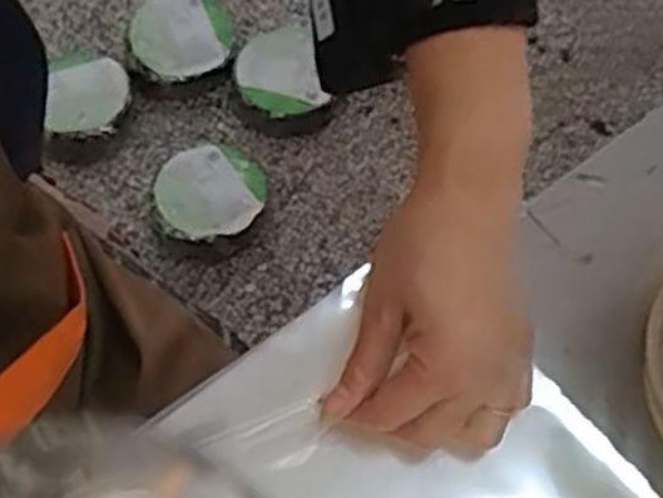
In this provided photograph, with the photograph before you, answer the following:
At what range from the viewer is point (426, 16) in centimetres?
37.2

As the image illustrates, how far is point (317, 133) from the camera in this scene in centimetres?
139.1

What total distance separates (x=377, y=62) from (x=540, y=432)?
18.7cm

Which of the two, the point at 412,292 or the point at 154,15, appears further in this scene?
the point at 154,15

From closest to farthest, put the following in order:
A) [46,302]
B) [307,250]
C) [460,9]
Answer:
1. [460,9]
2. [46,302]
3. [307,250]

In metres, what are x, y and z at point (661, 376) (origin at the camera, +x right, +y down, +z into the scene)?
(0.168, 0.066, 0.460)

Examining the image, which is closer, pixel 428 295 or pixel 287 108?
pixel 428 295

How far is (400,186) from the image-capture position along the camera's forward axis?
4.466 ft

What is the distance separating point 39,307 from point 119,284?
0.070 metres

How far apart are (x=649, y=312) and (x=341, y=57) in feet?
0.699

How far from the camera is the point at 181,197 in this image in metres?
1.267

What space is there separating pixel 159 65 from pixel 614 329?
3.341 ft

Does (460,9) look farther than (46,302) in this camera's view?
No

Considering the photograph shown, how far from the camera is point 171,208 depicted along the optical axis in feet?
4.117

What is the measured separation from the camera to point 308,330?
1.500ft

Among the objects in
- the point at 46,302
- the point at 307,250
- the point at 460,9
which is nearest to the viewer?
the point at 460,9

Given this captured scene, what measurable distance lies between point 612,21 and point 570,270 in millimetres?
1140

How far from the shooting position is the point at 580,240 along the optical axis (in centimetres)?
50.5

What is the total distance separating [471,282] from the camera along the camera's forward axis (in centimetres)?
36.1

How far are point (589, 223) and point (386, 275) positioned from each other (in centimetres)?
17.3

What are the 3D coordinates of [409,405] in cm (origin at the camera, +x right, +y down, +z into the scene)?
(3.3, 6.7, 37.9)

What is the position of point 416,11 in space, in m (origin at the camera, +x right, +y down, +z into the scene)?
(0.034, -0.094, 0.376)

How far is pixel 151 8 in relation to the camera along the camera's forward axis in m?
1.412
